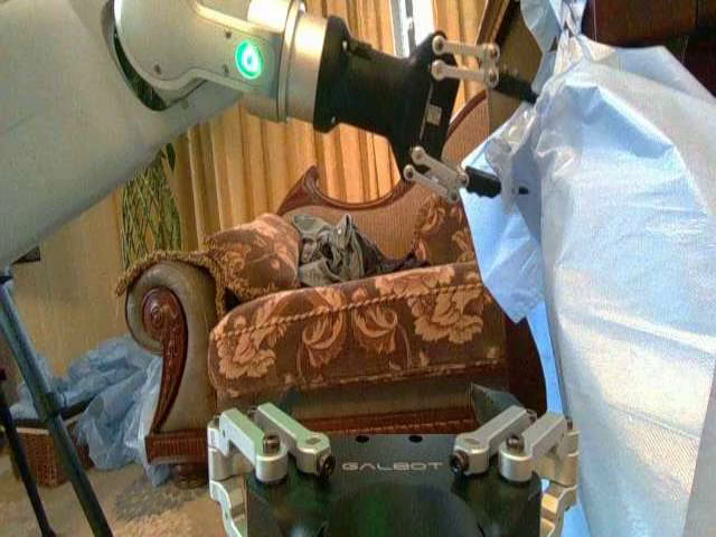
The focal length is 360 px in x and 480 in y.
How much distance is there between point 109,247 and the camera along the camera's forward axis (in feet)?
9.15

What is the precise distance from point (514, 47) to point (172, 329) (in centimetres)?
116.3

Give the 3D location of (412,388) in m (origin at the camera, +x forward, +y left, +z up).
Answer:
(1.095, -0.150, -0.253)

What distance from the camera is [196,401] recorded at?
1223 mm

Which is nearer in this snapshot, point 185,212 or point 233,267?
point 233,267

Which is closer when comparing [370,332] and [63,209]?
[63,209]

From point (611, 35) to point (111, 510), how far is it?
1589 millimetres

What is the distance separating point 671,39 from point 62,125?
43.7cm

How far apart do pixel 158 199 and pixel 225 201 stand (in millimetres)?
698

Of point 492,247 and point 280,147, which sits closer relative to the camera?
point 492,247

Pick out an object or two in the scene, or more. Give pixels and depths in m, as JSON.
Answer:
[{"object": "bag", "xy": [625, 281], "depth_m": 0.209}]

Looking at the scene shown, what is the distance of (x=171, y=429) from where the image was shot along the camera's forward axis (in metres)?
1.24

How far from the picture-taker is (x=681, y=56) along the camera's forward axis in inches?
10.63

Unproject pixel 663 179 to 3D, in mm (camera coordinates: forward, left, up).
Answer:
(209, -175, 42)

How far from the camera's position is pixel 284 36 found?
259 mm

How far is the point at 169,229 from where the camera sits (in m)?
2.25

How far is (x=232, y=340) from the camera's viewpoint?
1.12 m

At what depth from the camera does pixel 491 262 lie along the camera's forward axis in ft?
1.17
